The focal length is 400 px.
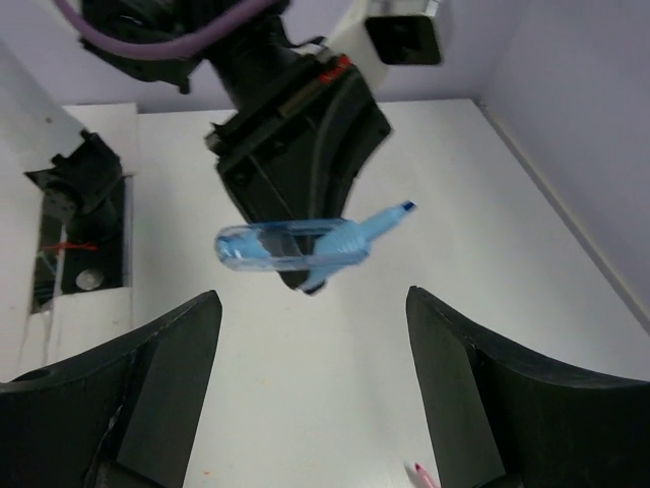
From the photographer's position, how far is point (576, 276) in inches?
24.54

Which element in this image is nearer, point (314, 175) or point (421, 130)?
point (314, 175)

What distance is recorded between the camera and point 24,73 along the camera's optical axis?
1.254 ft

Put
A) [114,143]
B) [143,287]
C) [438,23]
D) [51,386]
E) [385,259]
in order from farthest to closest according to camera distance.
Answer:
[114,143] → [385,259] → [143,287] → [438,23] → [51,386]

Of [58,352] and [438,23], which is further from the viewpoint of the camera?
[58,352]

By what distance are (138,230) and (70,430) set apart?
547mm

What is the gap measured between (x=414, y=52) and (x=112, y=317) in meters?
0.442

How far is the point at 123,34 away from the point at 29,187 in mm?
444

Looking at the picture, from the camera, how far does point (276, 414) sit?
442mm

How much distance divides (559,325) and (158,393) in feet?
1.966

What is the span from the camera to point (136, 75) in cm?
28.7

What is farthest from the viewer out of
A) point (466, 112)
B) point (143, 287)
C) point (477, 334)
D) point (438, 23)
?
point (466, 112)

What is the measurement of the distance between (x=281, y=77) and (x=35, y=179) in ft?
1.187

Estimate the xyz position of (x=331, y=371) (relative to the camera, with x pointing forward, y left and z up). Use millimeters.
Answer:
(479, -5, -149)

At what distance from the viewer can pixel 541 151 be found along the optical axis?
0.784 metres

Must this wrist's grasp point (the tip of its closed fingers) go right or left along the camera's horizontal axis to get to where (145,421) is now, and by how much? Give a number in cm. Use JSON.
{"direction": "left", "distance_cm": 3.5}

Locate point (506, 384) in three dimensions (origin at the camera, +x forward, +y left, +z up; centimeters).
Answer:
(6.9, -3.1, -2.4)

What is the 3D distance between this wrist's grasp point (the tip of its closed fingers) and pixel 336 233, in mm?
65

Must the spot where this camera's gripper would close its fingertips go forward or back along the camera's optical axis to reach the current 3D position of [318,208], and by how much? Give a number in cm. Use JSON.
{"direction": "forward", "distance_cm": 7.5}

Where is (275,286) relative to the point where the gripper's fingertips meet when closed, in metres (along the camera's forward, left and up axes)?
(0.388, 0.063, -0.033)

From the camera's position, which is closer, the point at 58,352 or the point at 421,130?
the point at 58,352

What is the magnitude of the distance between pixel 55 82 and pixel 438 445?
31.35 inches

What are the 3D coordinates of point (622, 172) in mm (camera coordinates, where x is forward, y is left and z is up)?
(637, -474, 120)

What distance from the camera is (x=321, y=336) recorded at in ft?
1.655

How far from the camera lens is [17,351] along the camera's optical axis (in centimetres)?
44.3

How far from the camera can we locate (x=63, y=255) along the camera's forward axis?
20.21 inches

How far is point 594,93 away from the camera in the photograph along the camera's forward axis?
66.4 cm
